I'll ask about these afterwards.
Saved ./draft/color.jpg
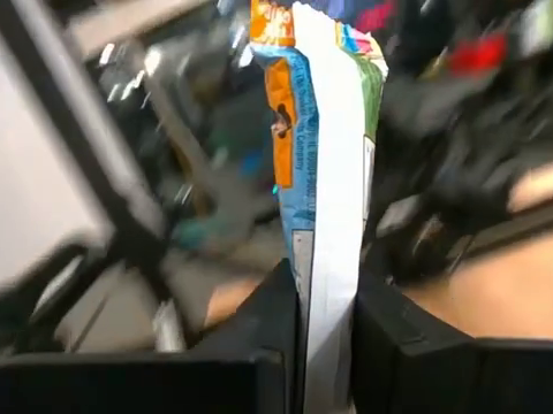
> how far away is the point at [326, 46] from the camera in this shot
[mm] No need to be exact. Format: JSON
{"value_mm": 91}
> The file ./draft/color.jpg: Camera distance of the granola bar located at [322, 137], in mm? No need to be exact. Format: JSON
{"value_mm": 83}
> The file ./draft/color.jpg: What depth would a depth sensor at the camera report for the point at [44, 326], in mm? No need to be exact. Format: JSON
{"value_mm": 594}
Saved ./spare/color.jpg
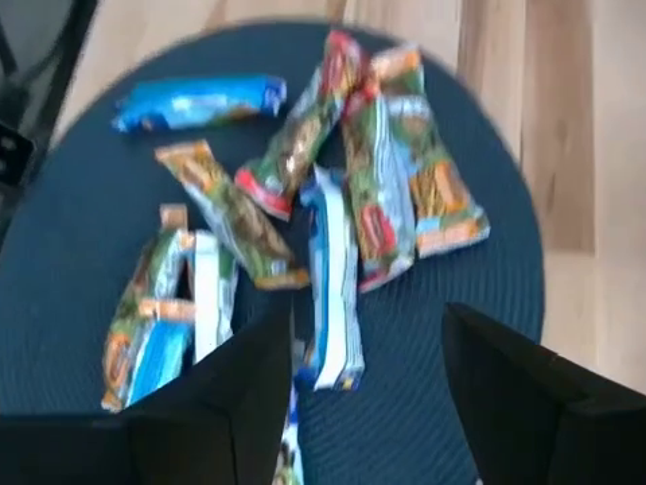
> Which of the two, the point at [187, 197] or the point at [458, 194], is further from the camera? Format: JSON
{"value": "point at [187, 197]"}
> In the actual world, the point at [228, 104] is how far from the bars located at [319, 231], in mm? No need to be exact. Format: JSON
{"value_mm": 118}
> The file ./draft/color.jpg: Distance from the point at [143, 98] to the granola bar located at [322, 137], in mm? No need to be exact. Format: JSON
{"value_mm": 3473}
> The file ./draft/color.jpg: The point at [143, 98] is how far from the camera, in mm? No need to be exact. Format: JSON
{"value_mm": 3222}
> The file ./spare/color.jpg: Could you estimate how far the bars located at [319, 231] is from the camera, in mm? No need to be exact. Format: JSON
{"value_mm": 259}
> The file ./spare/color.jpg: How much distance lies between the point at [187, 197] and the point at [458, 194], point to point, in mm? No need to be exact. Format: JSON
{"value_mm": 184}
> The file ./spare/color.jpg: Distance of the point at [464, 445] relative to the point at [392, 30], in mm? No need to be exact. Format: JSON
{"value_mm": 281}
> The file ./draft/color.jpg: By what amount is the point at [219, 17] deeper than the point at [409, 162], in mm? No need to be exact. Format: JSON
{"value_mm": 2694}
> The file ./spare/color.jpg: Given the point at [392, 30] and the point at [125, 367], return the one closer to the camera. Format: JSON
{"value": "point at [125, 367]"}
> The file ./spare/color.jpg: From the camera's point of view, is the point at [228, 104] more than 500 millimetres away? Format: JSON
{"value": false}
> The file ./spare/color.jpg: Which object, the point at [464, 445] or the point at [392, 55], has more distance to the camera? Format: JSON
{"value": "point at [392, 55]"}
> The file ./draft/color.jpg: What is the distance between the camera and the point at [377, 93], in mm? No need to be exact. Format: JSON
{"value_mm": 96}
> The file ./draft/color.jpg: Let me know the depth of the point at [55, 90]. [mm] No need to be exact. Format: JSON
{"value_mm": 441}
